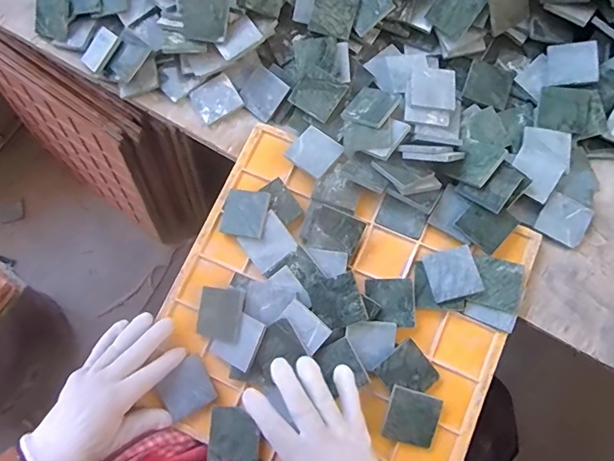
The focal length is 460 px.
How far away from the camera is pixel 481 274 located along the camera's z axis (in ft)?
1.516

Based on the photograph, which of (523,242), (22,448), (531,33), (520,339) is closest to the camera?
(22,448)

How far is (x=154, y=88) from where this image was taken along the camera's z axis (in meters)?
0.556

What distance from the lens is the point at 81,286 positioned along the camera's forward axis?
99.6cm

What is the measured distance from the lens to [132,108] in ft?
2.364

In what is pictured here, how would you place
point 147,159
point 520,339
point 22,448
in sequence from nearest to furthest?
1. point 22,448
2. point 147,159
3. point 520,339

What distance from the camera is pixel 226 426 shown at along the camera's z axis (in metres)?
0.446

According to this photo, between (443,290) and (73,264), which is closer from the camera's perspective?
(443,290)

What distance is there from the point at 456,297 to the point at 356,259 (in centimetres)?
10.6

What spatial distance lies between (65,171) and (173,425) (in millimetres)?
868

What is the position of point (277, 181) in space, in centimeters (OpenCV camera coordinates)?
(-3.2, -5.4, 50.6)

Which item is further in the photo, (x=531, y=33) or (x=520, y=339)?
(x=520, y=339)

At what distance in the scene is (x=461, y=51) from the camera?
536 mm

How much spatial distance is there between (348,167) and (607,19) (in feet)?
1.110

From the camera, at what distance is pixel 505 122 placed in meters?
0.516

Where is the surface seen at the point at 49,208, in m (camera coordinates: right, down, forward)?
(-0.599, -0.051, 1.074)

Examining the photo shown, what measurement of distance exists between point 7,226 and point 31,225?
4.9 cm

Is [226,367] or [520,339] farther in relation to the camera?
[520,339]

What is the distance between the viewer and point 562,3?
509 millimetres

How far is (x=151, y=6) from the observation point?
0.566 metres

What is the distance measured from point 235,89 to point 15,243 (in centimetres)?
75.8

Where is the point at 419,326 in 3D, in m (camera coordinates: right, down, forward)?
(0.113, 0.096, 0.462)

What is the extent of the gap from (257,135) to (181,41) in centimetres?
14.4
